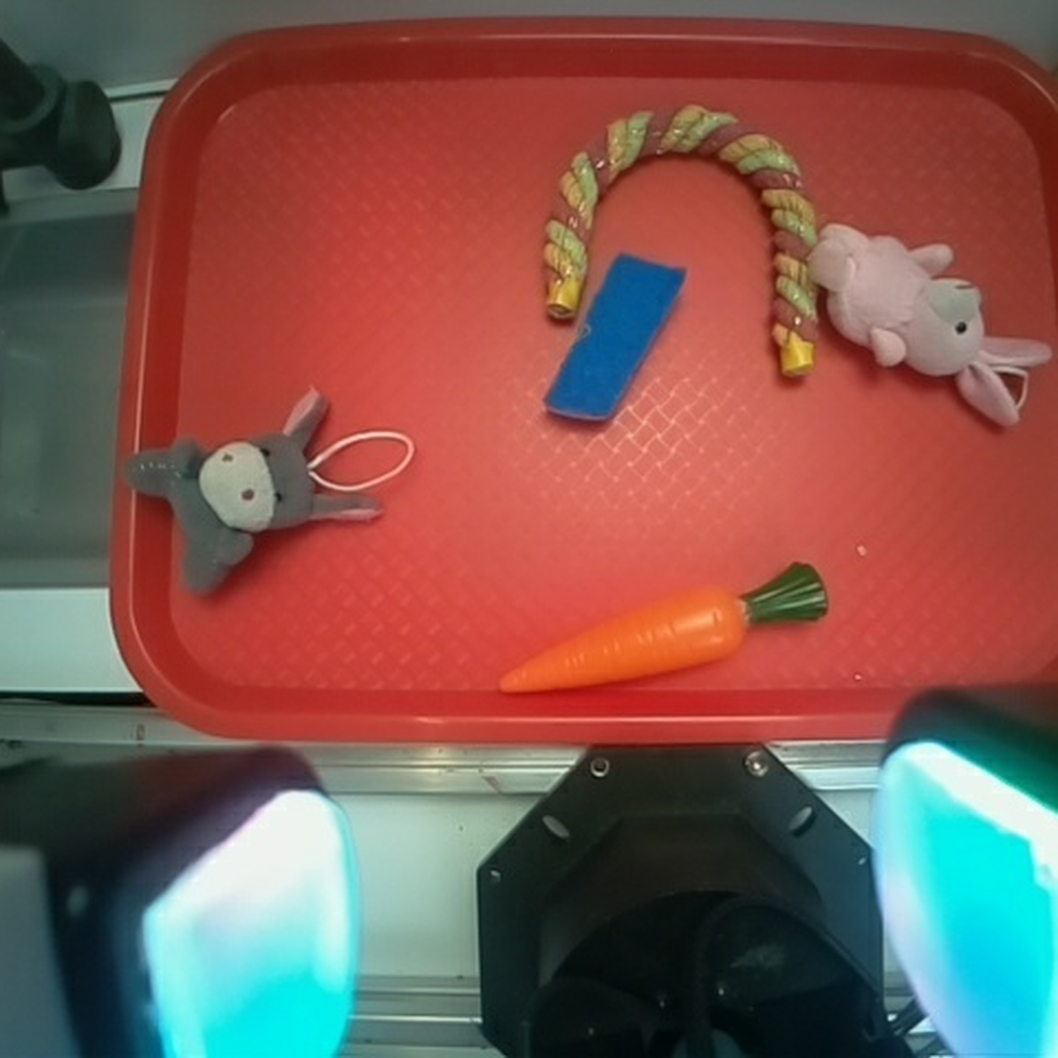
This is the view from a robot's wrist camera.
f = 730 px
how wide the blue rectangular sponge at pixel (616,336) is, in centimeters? 2.7 cm
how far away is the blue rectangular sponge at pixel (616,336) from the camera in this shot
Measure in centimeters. 27.8 cm
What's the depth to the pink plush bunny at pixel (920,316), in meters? 0.272 m
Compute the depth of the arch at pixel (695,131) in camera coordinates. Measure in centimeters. 29.8 cm
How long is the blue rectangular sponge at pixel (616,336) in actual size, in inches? 2.7 in
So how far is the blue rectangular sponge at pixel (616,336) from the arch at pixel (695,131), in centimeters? 10.1 cm
